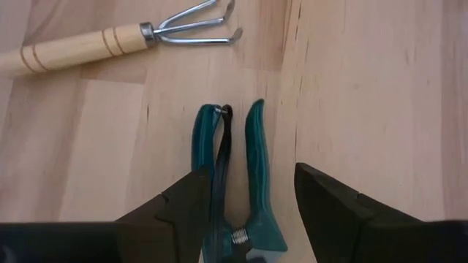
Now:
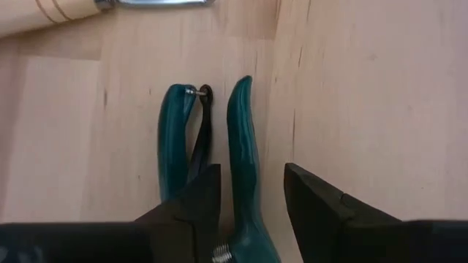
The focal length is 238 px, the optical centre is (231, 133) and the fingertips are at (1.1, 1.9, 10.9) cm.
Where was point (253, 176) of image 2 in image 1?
[265, 174]
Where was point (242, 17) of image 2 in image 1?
[256, 54]
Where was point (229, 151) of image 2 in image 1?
[246, 155]
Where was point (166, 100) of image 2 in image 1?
[199, 115]
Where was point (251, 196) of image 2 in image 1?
[262, 189]
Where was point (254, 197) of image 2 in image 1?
[263, 190]
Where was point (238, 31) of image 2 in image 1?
[252, 65]
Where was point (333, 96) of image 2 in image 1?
[326, 115]
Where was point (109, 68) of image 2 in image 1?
[152, 90]
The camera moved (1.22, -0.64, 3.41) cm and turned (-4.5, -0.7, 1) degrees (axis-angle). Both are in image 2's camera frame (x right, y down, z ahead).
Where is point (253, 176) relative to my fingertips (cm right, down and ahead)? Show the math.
Same point in image 1: (265, 174)
Lens distortion: small
Corrected for the turn = (265, 174) rotated by (4.5, 0.7, -1) degrees = (268, 154)
Disparity in y = 154 - 176 = -22 px
Pixels from centre = 154 - 133 = 21 px
Depth = (focal length · move down - pixels from centre · move ahead) / disparity = (238 · (-0.64) - 21 · 3.41) / (-22) = (-152.32 - 71.61) / (-22) = -223.93 / (-22) = 10.2 cm
Right of the camera = (x - centre x) · depth / focal length = (253 - 231) · 10.2 / 238 = 0.9 cm
Down from the camera = (y - centre y) · depth / focal length = (176 - 133) · 10.2 / 238 = 1.8 cm
Offset = (right, down, depth) - fingertips = (0.9, 1.8, 10.2) - (1.1, 1.9, 10.9) = (-0.2, -0.1, -0.7) cm
Between the fingers? yes
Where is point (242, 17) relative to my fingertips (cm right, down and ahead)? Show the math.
Same point in image 1: (256, 54)
Lens distortion: small
Corrected for the turn = (256, 54) rotated by (4.5, 0.7, -1) degrees = (258, 32)
Disparity in x = 258 - 242 = 16 px
Pixels from centre = 258 - 231 = 27 px
Depth = (focal length · move right - pixels from centre · move ahead) / disparity = (238 · 1.22 - 27 · 3.41) / 16 = (290.36 - 92.07) / 16 = 198.29 / 16 = 12.4 cm
Right of the camera = (x - centre x) · depth / focal length = (242 - 231) · 12.4 / 238 = 0.6 cm
Down from the camera = (y - centre y) · depth / focal length = (17 - 133) · 12.4 / 238 = -6.0 cm
Offset = (right, down, depth) - fingertips = (0.6, -6.0, 12.4) - (1.1, 1.9, 10.9) = (-0.5, -7.9, 1.5) cm
Between the fingers? no
